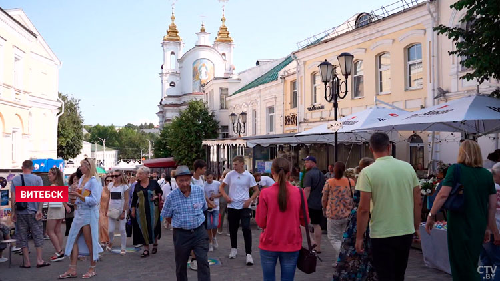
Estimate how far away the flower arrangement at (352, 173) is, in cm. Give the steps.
Edges: (344, 174), (358, 174)
Actual size ≈ 27.6 cm
Size in the image = 358 − 344 = 14 px
Focal length ≈ 490 px
Distance from the camera = focal length × actual size ÷ size in the image = 490 × 27.6 ÷ 14 = 966.0 cm
